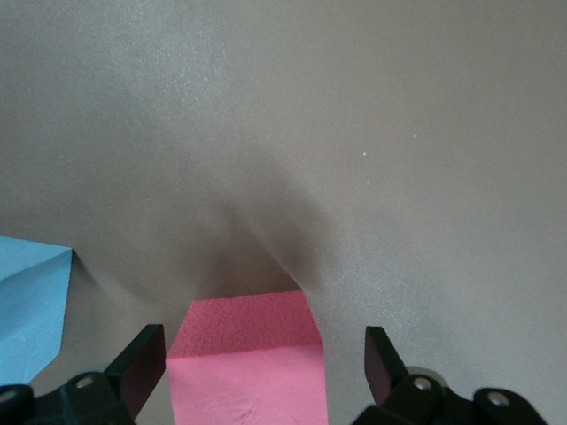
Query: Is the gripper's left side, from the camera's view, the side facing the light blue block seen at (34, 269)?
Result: Yes.
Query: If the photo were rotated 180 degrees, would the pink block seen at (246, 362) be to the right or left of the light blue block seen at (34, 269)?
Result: Left.
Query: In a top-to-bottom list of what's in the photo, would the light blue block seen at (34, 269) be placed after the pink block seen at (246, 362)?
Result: No.
